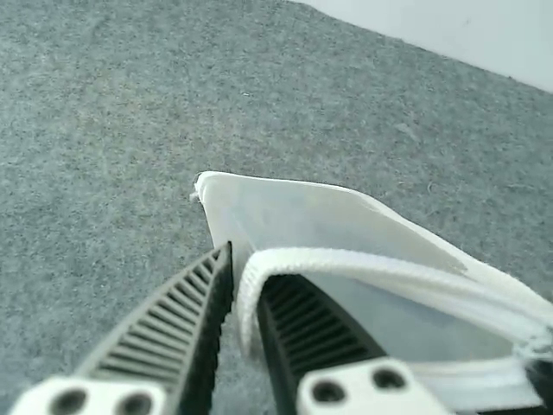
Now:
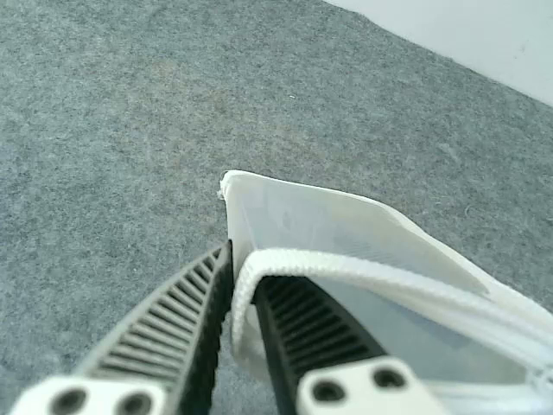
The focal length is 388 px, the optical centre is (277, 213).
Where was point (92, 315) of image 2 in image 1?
[63, 336]
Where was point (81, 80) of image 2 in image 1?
[28, 101]
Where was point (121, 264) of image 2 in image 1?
[87, 282]
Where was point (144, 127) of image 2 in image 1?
[98, 141]
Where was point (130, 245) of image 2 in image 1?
[95, 262]
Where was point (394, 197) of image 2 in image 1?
[357, 182]
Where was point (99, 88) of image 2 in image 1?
[48, 107]
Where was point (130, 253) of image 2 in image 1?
[96, 270]
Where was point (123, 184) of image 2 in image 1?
[82, 201]
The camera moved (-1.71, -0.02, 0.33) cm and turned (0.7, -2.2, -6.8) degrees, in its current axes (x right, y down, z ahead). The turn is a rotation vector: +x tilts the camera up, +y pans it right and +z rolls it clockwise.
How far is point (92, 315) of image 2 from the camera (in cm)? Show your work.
Match in image 1: (63, 336)
Lens distortion: small
With the camera's turn undone = (63, 336) rotated by (-0.7, 2.2, 6.8) degrees = (68, 314)
Shift in x = 68 - 92 = -24 px
Pixels from centre = 68 - 277 = -209 px
Depth = (focal length × move right - pixels from centre × move ahead) / shift = (388 × (-1.71) - (-209) × 0.33) / (-24) = (-663.48 - (-68.97)) / (-24) = -594.51 / (-24) = 24.8 cm
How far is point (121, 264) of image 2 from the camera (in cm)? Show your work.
Match in image 1: (87, 282)
Lens distortion: small
With the camera's turn undone = (87, 282) rotated by (-0.7, 2.2, 6.8) degrees = (98, 264)
Shift in x = 98 - 121 = -23 px
Pixels from centre = 98 - 277 = -179 px
Depth = (focal length × move right - pixels from centre × move ahead) / shift = (388 × (-1.71) - (-179) × 0.33) / (-23) = (-663.48 - (-59.07)) / (-23) = -604.41 / (-23) = 26.3 cm
